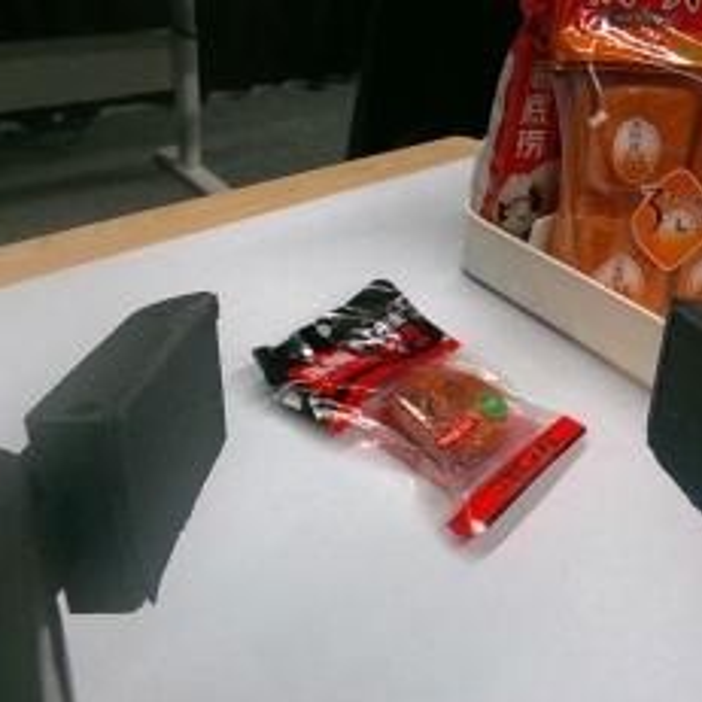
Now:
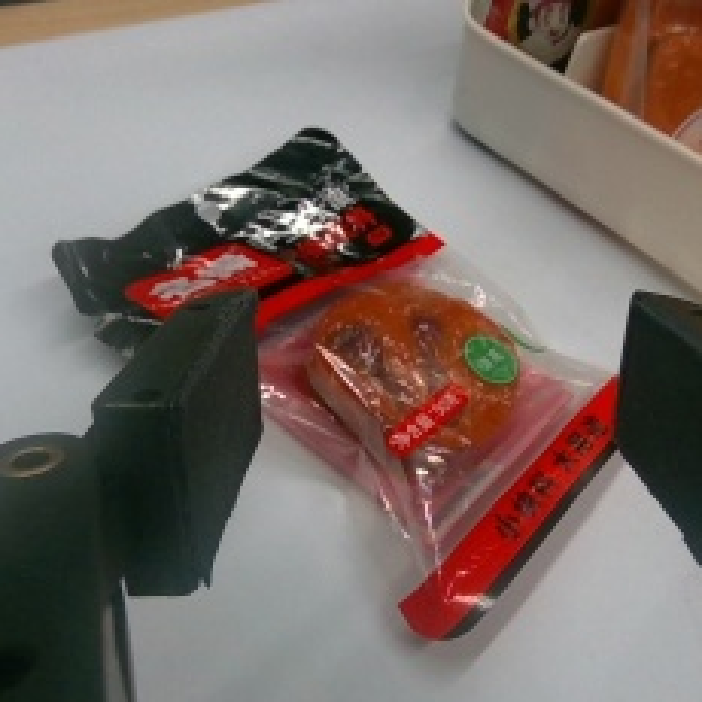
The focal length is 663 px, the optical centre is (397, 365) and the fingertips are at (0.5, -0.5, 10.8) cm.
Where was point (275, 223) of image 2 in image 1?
[361, 335]
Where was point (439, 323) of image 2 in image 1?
[460, 386]
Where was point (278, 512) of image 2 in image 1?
[377, 487]
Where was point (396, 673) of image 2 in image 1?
[447, 557]
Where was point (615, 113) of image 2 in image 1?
[556, 264]
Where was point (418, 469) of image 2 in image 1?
[455, 460]
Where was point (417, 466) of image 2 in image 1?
[454, 458]
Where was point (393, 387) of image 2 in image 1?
[437, 418]
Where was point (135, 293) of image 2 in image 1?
[294, 374]
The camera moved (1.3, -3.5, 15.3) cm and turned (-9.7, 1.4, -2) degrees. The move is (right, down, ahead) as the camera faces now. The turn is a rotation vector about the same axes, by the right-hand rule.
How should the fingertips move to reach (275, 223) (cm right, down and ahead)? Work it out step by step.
In image 1: (361, 335)
Lens distortion: small
Without the rotation = (361, 335) rotated by (9.7, -1.4, 2) degrees = (347, 219)
Disparity in x = 347 − 275 = 72 px
Pixels from centre = 347 − 397 = -50 px
Depth = (focal length × move right − pixels from centre × move ahead) / disparity = (663 × 1.3 − (-50) × 15.3) / 72 = (861.9 − (-765)) / 72 = 1626.9 / 72 = 22.6 cm
Right of the camera = (x − centre x) × depth / focal length = (275 − 397) × 22.6 / 663 = -4.2 cm
Down from the camera = (y − centre y) × depth / focal length = (223 − 365) × 22.6 / 663 = -4.8 cm
Offset = (right, down, depth) − fingertips = (-4.2, -4.8, 22.6) − (0.5, -0.5, 10.8) = (-4.7, -4.3, 11.8) cm
Between the fingers? no
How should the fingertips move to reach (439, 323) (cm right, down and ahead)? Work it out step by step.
In image 1: (460, 386)
Lens distortion: small
Without the rotation = (460, 386) rotated by (9.7, -1.4, 2) degrees = (445, 275)
Disparity in y = 275 − 323 = -48 px
Pixels from centre = 275 − 365 = -90 px
Depth = (focal length × move down − pixels from centre × move ahead) / disparity = (663 × (-3.5) − (-90) × 15.3) / (-48) = (-2320.5 − (-1377)) / (-48) = -943.5 / (-48) = 19.7 cm
Right of the camera = (x − centre x) × depth / focal length = (439 − 397) × 19.7 / 663 = 1.2 cm
Down from the camera = (y − centre y) × depth / focal length = (323 − 365) × 19.7 / 663 = -1.2 cm
Offset = (right, down, depth) − fingertips = (1.2, -1.2, 19.7) − (0.5, -0.5, 10.8) = (0.7, -0.7, 8.9) cm
Between the fingers? no
